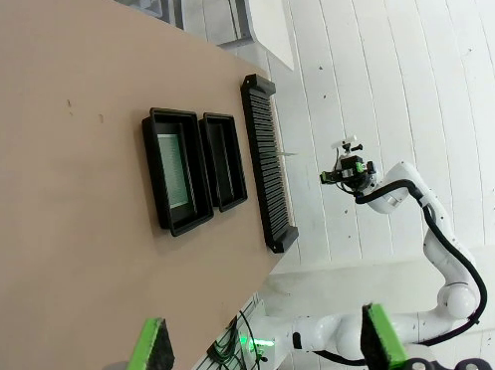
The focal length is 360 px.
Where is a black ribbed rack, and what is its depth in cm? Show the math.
Location: (280, 235)
Edge pixels: (255, 75), (283, 252)
Span in the image = √((283 − 255)² + (252 − 75)²) = 179 px
Actual span ≈ 47.4 cm
Distance = focal length × actual span ÷ span in the image = 360 × 47.4 ÷ 179 = 95.3 cm
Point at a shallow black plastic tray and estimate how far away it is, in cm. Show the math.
Location: (175, 217)
Edge pixels: (167, 110), (188, 230)
Span in the image = √((188 − 167)² + (230 − 110)²) = 122 px
Actual span ≈ 19.0 cm
Distance = focal length × actual span ÷ span in the image = 360 × 19.0 ÷ 122 = 56.1 cm
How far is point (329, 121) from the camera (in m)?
2.053
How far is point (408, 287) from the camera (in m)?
1.995
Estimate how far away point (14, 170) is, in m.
0.286
